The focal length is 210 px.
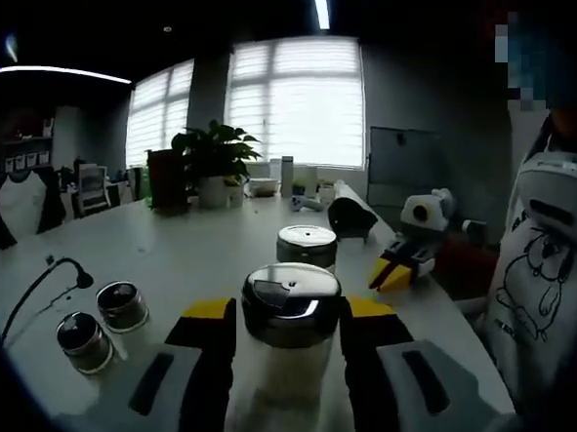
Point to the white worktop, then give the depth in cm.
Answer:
(186, 249), 42.1 cm

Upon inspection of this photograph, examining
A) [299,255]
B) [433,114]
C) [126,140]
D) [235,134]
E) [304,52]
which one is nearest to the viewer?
[299,255]

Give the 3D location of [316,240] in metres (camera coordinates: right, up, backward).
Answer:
(0.024, -0.021, -0.173)

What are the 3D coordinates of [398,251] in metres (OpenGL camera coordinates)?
(0.157, -0.051, -0.260)

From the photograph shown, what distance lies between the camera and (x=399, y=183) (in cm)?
188.0

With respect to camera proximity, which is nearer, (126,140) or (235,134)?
(235,134)

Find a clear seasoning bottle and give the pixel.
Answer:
[290,333]

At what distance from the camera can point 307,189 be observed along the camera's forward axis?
111.8cm

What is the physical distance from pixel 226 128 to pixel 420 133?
1977mm

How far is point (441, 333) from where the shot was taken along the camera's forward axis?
172 mm

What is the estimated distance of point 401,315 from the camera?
8.86 inches

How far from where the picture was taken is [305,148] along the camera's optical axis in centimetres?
231.8

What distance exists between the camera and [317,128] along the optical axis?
7.293 feet

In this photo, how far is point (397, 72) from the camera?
1.748m

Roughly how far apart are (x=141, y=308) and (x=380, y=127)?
221.3 cm

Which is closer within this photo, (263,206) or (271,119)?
(263,206)

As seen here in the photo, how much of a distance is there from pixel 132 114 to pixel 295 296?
453.6 cm

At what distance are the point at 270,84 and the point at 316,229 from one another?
8.590 ft

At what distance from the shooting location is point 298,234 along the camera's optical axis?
7.30 inches
